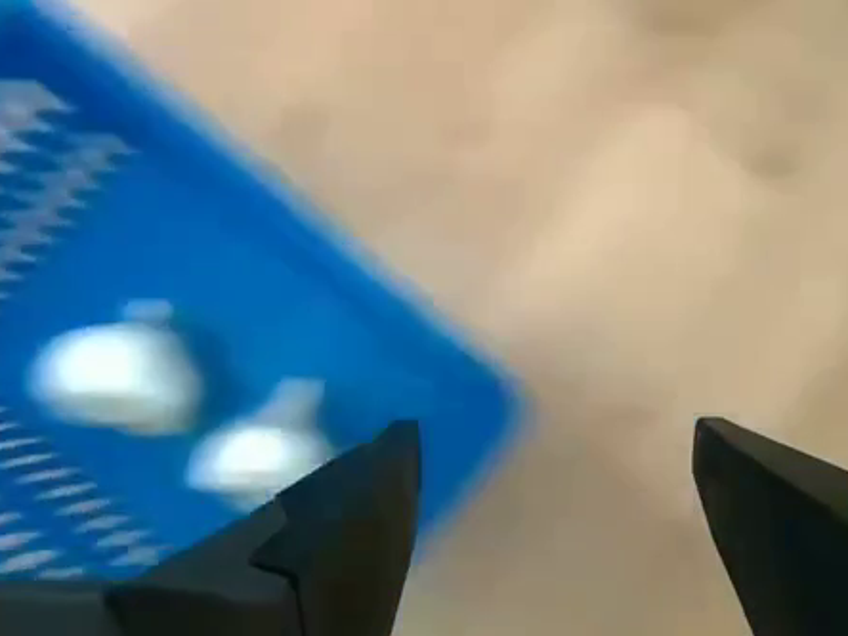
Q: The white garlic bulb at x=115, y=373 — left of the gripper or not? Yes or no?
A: Yes
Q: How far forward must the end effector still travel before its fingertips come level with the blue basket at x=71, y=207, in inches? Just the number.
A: 3.5
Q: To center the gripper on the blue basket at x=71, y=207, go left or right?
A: left
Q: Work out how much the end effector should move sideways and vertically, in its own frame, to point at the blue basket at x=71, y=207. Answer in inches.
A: left by 5.5; up by 1.3
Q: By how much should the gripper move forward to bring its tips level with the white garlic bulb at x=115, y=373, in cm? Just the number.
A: 5.4
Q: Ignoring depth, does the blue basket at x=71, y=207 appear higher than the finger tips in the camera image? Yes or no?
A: Yes
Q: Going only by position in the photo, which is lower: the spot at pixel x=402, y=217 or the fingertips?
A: The fingertips
